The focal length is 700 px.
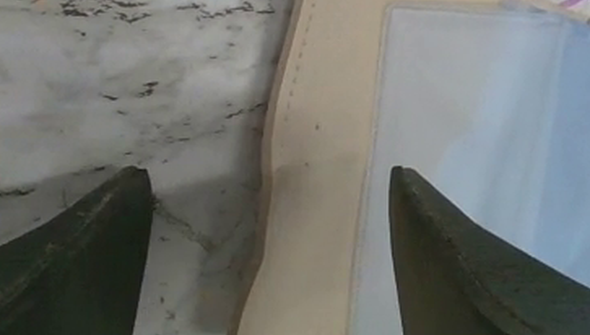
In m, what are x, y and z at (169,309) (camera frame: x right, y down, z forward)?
(-0.029, 0.032, 0.166)

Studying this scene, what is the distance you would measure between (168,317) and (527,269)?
0.318 ft

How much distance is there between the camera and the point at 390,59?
0.564ft

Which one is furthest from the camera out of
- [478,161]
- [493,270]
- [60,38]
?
[478,161]

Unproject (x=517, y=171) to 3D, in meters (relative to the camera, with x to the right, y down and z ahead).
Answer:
(0.064, 0.001, 0.202)

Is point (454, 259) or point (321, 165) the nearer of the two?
point (454, 259)

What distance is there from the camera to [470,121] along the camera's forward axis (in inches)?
7.41

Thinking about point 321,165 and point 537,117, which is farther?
point 537,117

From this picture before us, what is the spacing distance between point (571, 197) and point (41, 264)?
0.170 metres

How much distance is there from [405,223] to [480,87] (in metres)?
0.073

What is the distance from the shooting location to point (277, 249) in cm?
17.1

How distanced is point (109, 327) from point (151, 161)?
0.151 ft

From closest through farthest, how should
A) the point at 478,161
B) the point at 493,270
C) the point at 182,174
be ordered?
the point at 493,270 < the point at 182,174 < the point at 478,161

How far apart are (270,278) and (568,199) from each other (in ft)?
0.332

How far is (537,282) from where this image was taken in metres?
0.089

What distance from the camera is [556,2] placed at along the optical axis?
204 mm

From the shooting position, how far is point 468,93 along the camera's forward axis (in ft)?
0.608

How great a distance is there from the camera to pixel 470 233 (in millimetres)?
106

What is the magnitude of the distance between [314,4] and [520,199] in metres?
0.089

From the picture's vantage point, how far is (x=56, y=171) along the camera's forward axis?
145 mm

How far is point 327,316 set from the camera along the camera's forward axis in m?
0.186

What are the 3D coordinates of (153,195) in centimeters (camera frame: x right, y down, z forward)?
(-3.1, 0.6, 15.7)

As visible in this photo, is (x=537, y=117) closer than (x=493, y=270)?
No
